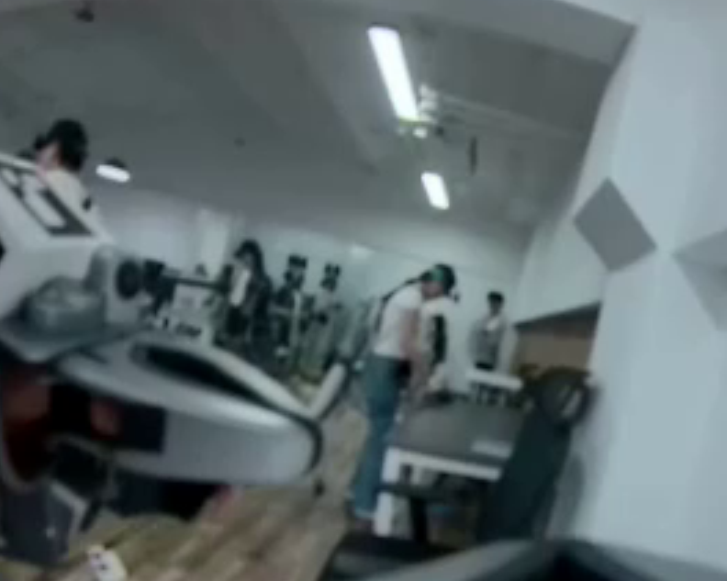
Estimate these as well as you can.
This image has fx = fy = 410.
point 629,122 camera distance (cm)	77.8
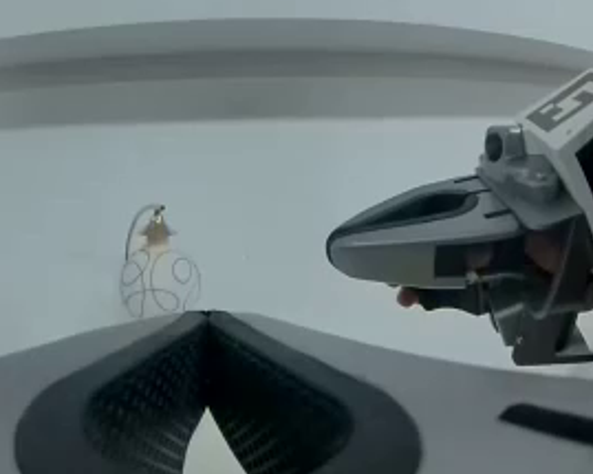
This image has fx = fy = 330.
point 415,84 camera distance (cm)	71.8
